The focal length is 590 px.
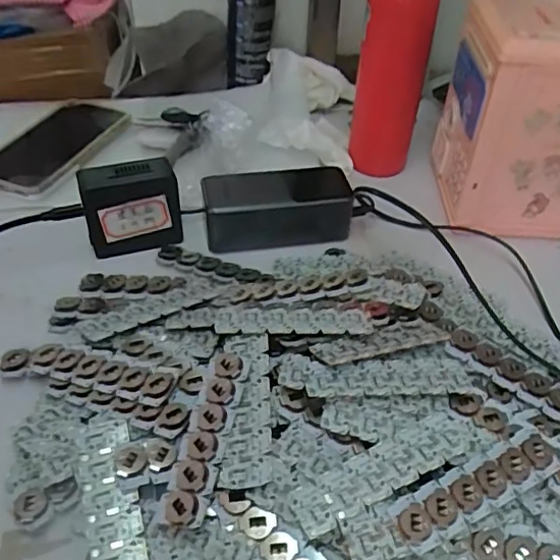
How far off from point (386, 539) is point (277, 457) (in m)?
0.07

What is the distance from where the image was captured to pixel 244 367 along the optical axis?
0.38m

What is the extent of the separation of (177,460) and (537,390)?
238mm

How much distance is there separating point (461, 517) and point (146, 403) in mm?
200

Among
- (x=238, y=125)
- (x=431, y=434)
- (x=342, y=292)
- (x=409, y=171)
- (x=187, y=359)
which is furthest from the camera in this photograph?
(x=409, y=171)

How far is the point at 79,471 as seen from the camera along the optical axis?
0.35m

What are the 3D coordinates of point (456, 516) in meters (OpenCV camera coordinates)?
(0.097, 0.130, 0.323)

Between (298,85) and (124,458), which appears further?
(298,85)

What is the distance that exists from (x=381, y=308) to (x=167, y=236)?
0.20 m

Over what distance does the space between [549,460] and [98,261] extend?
14.81 inches

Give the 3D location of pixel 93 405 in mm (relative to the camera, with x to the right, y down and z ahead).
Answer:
(-121, 82, 387)

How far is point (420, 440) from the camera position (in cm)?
34.9

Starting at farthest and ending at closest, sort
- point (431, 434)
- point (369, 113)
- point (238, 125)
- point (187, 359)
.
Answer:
point (369, 113)
point (238, 125)
point (187, 359)
point (431, 434)

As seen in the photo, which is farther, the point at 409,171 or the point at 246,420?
the point at 409,171

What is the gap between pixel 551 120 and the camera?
481 mm

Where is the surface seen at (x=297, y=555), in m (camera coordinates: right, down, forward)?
(0.010, 0.149, 0.319)

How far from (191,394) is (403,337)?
0.496 feet

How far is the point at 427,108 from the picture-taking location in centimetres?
76.5

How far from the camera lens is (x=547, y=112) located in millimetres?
476

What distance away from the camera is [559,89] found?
46.2 cm

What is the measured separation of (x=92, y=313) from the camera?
0.45 metres

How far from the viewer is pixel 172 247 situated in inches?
20.71

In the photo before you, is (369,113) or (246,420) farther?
(369,113)
